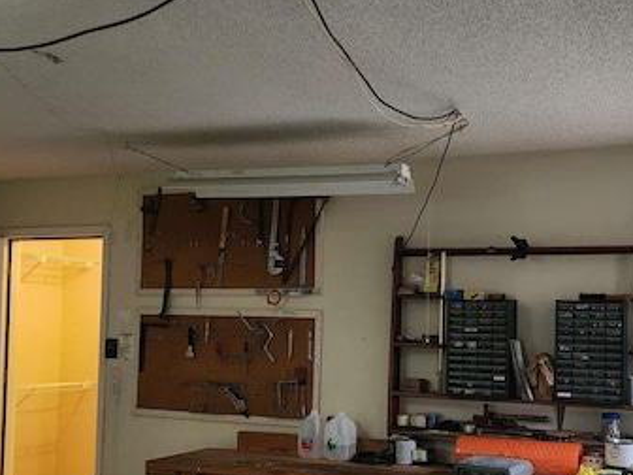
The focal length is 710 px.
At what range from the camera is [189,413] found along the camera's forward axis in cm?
426

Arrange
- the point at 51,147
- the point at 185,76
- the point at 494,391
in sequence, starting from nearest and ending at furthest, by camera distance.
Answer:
1. the point at 185,76
2. the point at 494,391
3. the point at 51,147

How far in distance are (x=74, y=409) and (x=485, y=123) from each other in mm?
4689

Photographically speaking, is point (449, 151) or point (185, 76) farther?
point (449, 151)

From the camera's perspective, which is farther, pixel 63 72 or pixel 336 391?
pixel 336 391

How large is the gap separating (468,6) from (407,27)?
0.73 feet

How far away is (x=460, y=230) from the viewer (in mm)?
3744

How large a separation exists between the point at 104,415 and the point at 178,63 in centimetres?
268

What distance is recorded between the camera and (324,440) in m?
3.67

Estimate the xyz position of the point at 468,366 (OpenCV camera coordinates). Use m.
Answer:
(0.77, 0.65, 3.49)

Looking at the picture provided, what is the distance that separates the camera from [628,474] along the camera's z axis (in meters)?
2.91

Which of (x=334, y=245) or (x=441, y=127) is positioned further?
(x=334, y=245)

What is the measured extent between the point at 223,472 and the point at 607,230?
2.22 meters

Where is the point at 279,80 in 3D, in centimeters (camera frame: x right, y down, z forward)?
(-13, -59, 277)

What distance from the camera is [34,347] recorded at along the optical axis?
613 cm

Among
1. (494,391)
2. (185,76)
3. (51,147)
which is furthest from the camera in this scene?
(51,147)

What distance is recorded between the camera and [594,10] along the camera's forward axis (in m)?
2.03

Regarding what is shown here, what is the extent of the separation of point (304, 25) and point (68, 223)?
306 cm

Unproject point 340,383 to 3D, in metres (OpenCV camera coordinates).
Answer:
(0.14, 0.82, 3.92)

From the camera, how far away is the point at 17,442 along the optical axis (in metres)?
5.90

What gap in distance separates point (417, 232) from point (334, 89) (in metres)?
1.25

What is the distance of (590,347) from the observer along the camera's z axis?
10.7 ft

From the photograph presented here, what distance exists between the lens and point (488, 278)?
3.63 metres
